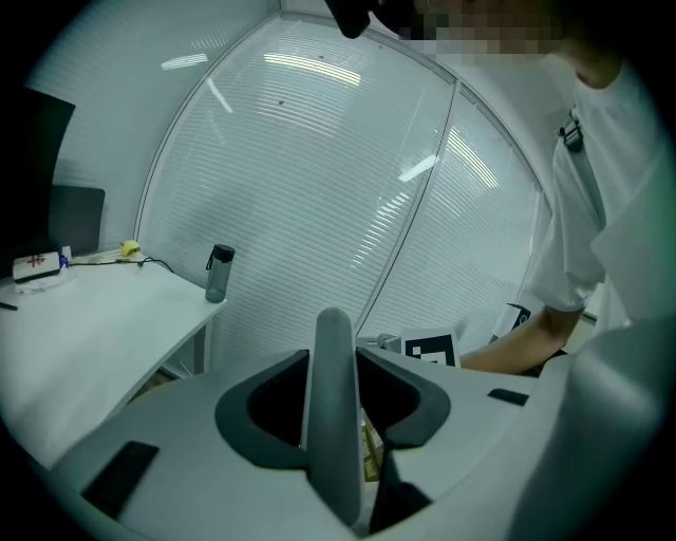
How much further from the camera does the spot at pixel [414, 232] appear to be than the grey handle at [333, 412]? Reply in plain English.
The difference in camera distance, the spot at pixel [414, 232] minus the grey handle at [333, 412], is 56.1 cm.
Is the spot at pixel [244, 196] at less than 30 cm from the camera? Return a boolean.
False
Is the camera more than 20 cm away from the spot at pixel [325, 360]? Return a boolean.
False
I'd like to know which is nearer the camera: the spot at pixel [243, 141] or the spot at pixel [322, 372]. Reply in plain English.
Depth-wise, of the spot at pixel [243, 141] and the spot at pixel [322, 372], the nearer is the spot at pixel [322, 372].
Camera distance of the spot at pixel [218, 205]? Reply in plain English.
The distance between the lens and the spot at pixel [218, 205] is 51.6 cm.
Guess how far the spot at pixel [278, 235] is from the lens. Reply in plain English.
The camera is separated from the spot at pixel [278, 235] by 57.4 cm.
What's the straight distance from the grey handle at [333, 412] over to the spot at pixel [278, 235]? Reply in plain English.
The distance from the grey handle at [333, 412] to the spot at pixel [278, 235] is 58.7 cm.
